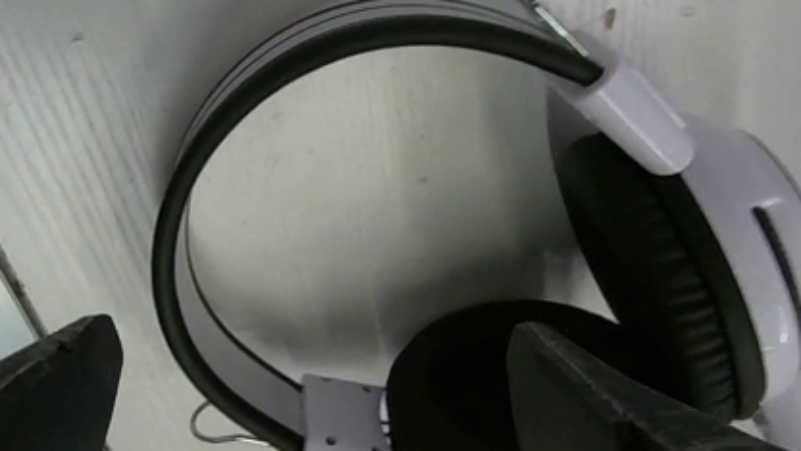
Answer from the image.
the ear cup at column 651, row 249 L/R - Right.
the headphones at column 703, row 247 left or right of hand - Right.
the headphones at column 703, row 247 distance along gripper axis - 0.045 meters.
